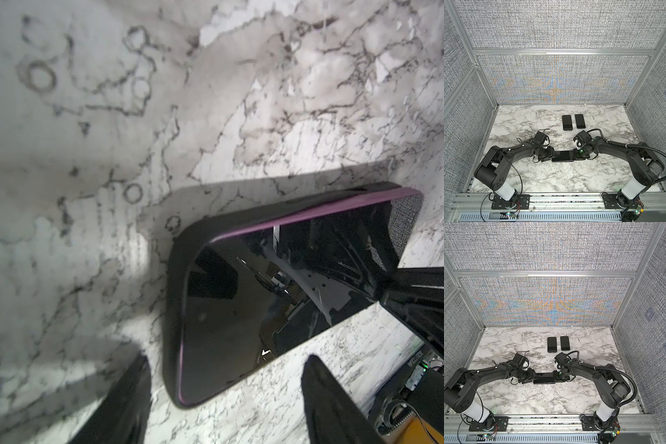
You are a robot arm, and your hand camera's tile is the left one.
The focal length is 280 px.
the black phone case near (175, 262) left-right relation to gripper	left
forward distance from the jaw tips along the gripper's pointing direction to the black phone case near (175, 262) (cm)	0.9
